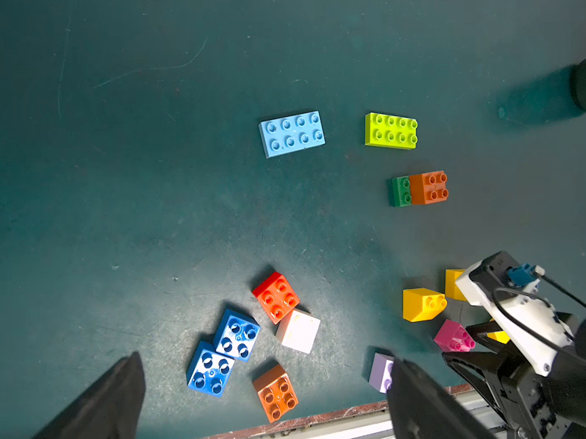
Sliding the orange brick near (x=272, y=385) over to the green brick near (x=400, y=185) would move it in the image in this vertical direction: up.
Since the green brick near (x=400, y=185) won't move, the orange brick near (x=272, y=385) must go to the right in the image to meet it.
To reach the light-blue brick near (x=292, y=133), the green brick near (x=400, y=185) would have to move horizontally in the image, toward the left.
